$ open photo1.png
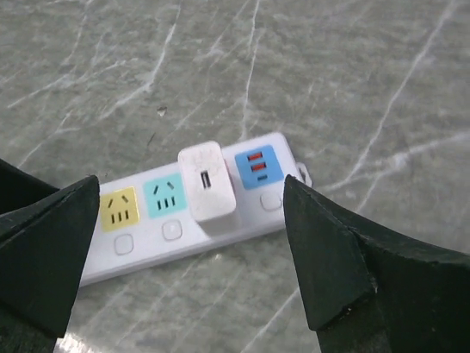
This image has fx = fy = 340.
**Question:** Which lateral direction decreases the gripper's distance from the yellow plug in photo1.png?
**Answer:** left

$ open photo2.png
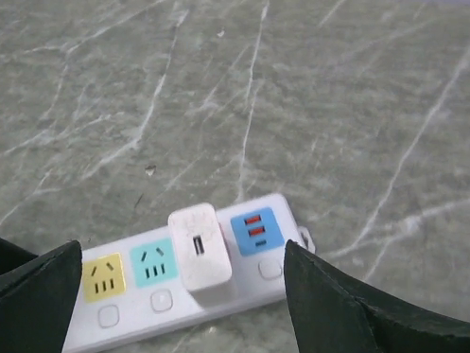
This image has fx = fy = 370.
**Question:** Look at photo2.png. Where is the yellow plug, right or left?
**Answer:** left

